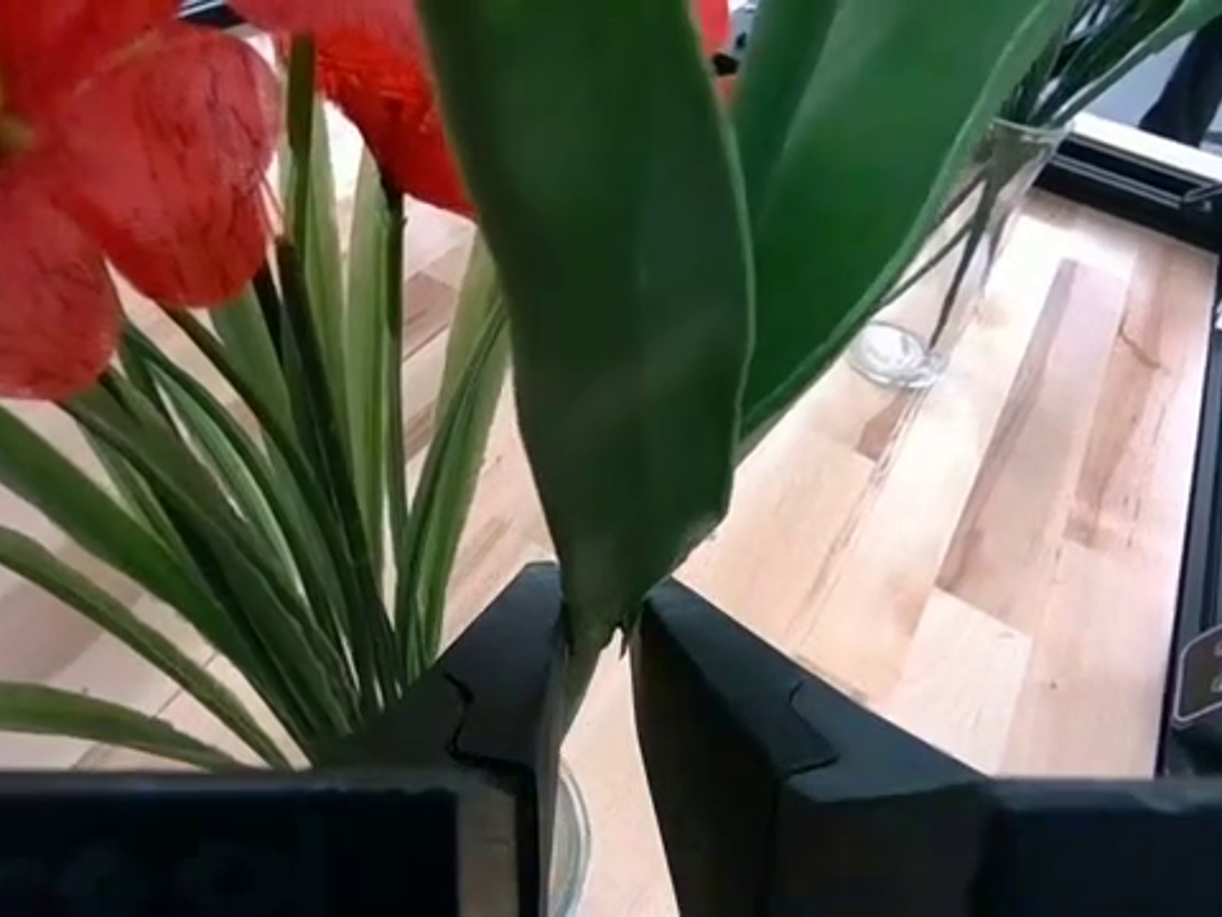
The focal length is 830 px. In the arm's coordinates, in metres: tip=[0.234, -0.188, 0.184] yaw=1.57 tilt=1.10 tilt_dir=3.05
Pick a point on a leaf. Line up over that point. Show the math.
Leaf: at (584, 118)
Where the gripper would land: (605, 608)
Gap right in the image ≈ -0.017 m
Gap up in the image ≈ -0.003 m
Image right, in the arm's axes = (cos(yaw), sin(yaw)) = (cos(1.57), sin(1.57)) = (0.001, 1.000)
Image up, in the arm's axes = (-sin(yaw), cos(yaw)) = (-1.000, 0.001)
Move = gap right × image right + gap up × image up = -0.017 × (0.001, 1.000) + (-0.003) × (-1.000, 0.001) = (0.003, -0.017) m
Goal = tip + move = (0.234, -0.188) + (0.003, -0.017) = (0.237, -0.205) m
Distance to move = √(0.003² + (-0.017)²) = 0.017 m
Lined up already (within 0.02 m)? 0.017 < 0.02, so yes
